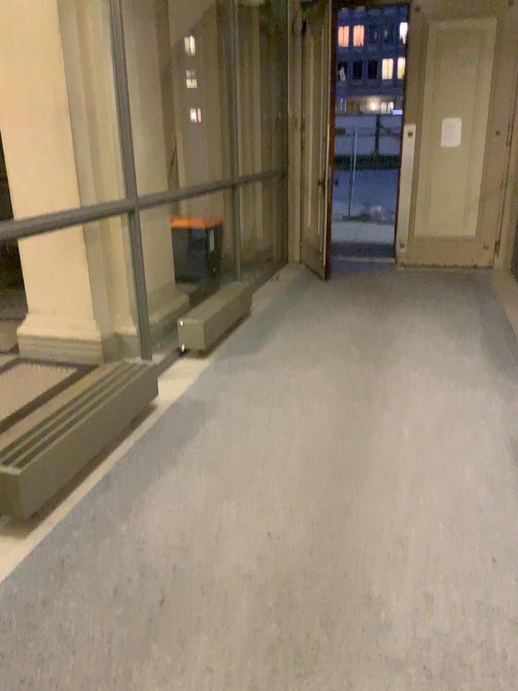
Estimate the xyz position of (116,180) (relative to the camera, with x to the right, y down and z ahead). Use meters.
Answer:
(-0.99, -1.10, 4.01)

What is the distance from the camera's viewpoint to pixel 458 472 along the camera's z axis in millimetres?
2734

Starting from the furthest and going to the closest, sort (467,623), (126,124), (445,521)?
(126,124) > (445,521) > (467,623)

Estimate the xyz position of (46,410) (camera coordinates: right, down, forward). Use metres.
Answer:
(-1.33, 0.45, 3.58)

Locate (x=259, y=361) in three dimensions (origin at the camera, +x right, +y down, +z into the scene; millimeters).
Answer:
(8, 175, 4211)

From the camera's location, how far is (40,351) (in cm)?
421

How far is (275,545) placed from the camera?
226cm

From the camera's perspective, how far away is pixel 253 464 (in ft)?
9.31

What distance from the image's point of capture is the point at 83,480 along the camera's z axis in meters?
2.67

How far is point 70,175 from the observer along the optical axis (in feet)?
12.6

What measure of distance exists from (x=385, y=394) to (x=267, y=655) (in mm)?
2103

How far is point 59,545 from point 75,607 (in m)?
0.36

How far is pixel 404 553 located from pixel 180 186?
355 centimetres

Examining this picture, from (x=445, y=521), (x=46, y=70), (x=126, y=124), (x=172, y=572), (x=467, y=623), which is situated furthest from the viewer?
(x=126, y=124)

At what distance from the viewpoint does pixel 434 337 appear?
4.64 meters

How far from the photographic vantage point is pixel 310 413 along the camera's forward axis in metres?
3.38

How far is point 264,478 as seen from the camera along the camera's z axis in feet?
8.93

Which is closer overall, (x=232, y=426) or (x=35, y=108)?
(x=232, y=426)

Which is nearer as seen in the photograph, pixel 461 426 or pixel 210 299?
pixel 461 426

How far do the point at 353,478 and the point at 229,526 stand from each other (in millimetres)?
673

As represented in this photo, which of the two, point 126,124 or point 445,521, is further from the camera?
point 126,124

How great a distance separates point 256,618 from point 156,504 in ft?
2.57

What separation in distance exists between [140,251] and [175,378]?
1.05 meters
